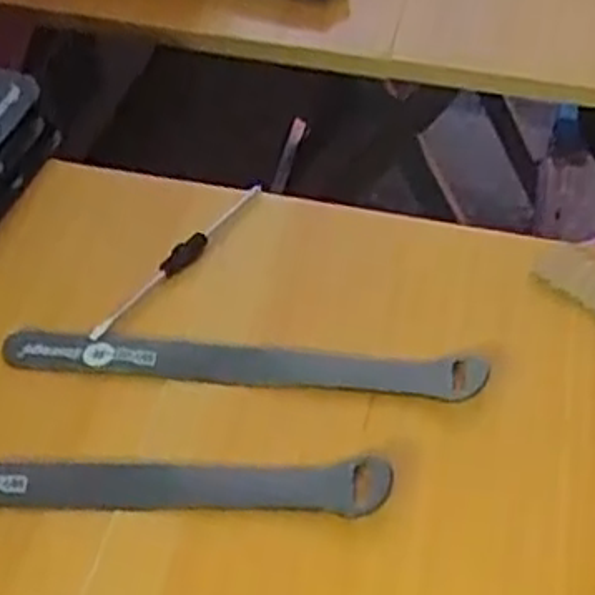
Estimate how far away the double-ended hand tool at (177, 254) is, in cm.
43.6
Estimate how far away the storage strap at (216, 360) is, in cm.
39.8
